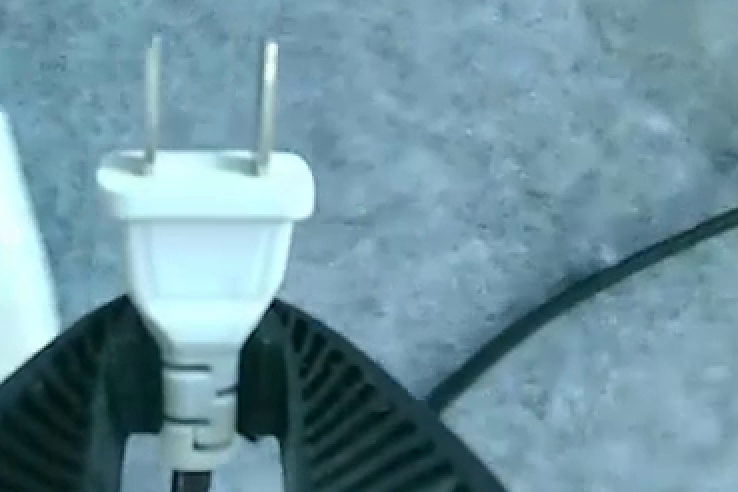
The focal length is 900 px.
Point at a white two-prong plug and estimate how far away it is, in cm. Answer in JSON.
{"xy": [211, 215], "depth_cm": 10.2}
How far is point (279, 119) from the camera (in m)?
0.167
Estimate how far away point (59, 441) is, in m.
0.095
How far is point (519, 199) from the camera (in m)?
0.170
